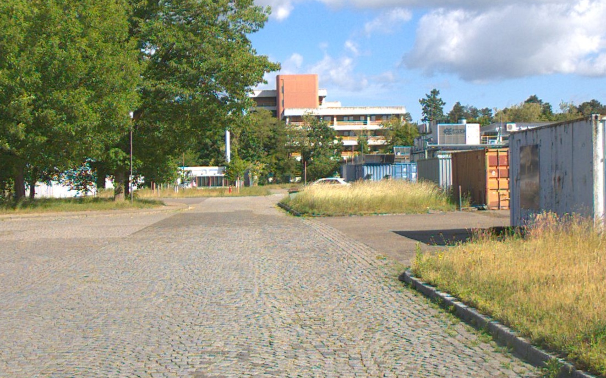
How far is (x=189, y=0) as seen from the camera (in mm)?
58866

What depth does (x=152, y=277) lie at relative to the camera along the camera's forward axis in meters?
14.3

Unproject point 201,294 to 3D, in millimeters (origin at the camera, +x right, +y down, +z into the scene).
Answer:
(-1374, 1359, 11972)

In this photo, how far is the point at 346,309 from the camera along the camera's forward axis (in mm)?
10970

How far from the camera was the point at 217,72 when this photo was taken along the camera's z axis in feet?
173

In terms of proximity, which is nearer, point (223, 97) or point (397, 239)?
point (397, 239)

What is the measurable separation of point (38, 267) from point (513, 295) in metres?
9.27

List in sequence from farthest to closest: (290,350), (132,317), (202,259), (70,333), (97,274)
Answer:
(202,259) > (97,274) > (132,317) > (70,333) > (290,350)

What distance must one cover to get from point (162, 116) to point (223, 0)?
8.37m

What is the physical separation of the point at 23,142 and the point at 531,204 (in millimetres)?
24835

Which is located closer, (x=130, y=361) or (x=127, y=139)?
(x=130, y=361)

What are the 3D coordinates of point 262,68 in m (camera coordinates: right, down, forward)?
(-2.42, -6.75, 52.29)

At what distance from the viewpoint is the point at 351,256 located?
1886 cm

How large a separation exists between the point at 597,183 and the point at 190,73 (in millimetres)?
36545

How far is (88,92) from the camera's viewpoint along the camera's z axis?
40.7 meters

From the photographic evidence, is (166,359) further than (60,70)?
No

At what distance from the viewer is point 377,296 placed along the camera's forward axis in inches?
481

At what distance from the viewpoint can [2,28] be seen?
36786 mm

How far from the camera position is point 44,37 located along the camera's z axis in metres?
38.9

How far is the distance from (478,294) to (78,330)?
4.67 m

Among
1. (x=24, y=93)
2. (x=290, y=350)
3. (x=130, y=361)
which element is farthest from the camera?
(x=24, y=93)

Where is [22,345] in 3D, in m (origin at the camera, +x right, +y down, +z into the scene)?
(-2.72, 1.45, 8.55)

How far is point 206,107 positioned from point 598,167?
36.5 metres
